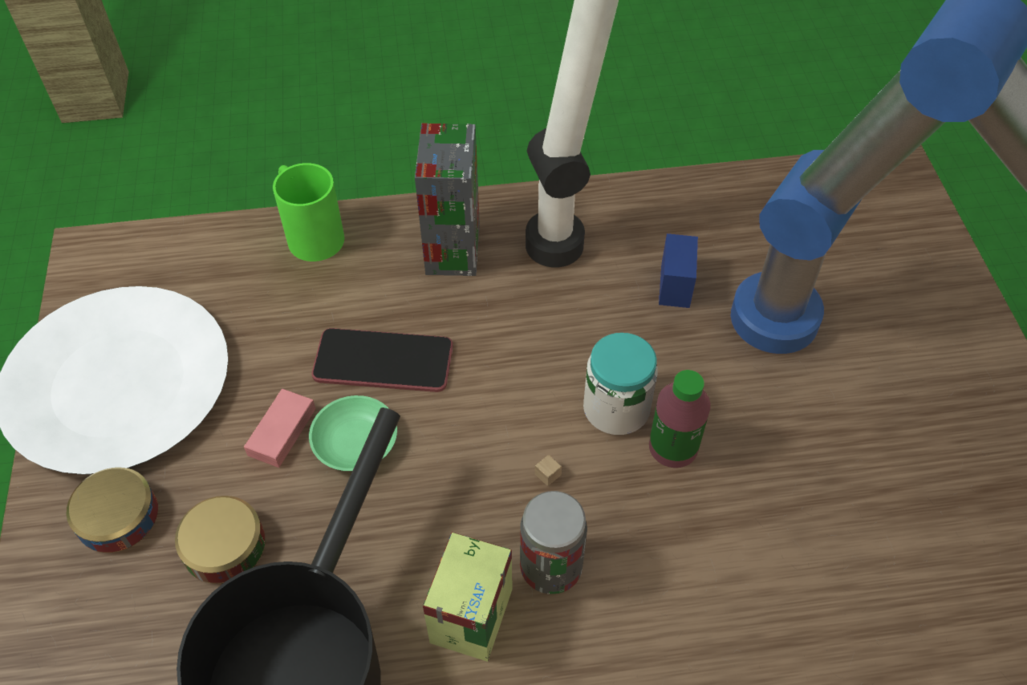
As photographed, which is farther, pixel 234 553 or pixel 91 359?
pixel 91 359

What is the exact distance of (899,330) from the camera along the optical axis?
1.22 metres

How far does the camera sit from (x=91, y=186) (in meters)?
2.23

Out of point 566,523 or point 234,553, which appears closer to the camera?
point 566,523

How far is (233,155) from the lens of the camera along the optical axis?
2.29 meters

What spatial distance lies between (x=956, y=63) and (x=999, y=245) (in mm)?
1457

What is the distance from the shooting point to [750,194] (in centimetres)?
135.6

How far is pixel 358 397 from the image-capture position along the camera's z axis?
1143 millimetres

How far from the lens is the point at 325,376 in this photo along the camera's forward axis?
3.852 ft

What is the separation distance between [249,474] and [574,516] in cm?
37.6

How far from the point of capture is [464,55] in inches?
98.20

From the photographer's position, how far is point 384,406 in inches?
44.72

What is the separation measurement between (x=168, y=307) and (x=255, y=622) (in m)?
0.42

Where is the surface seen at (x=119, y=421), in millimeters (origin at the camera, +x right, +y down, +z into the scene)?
(-441, 88, 1144)

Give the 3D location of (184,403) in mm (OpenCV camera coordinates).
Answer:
(-371, 69, 1151)

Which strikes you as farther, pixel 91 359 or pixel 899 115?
pixel 91 359

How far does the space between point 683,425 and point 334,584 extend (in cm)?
37.8

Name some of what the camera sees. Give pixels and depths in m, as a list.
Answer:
- box (468, 596): 0.925 m
- jar (620, 383): 1.057 m
